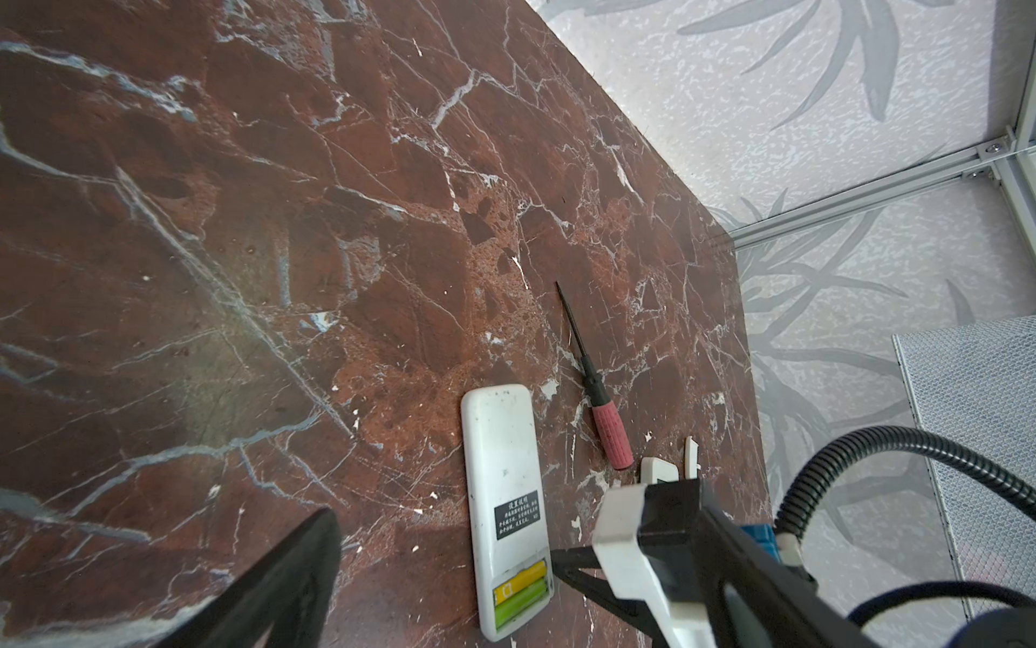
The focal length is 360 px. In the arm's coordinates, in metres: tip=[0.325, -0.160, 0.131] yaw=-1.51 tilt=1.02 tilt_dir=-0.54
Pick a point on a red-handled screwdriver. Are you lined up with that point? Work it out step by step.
Red-handled screwdriver: at (600, 405)
Spot straight below the gripper: (344, 495)
Gap right in the image ≈ 0.203 m
Gap up in the image ≈ 0.054 m
Image right, in the arm's axes = (cos(yaw), sin(yaw)) = (cos(-1.51), sin(-1.51)) = (0.061, -0.998)
Image up, in the arm's axes = (-sin(yaw), cos(yaw)) = (0.998, 0.061)
Move = gap right × image right + gap up × image up = 0.203 × (0.061, -0.998) + 0.054 × (0.998, 0.061) = (0.066, -0.199) m
Goal = tip + move = (0.325, -0.160) + (0.066, -0.199) = (0.391, -0.359) m
Length of the move = √(0.066² + (-0.199)²) = 0.210 m
Lined up (within 0.02 m)? 0.210 ≥ 0.02, so no
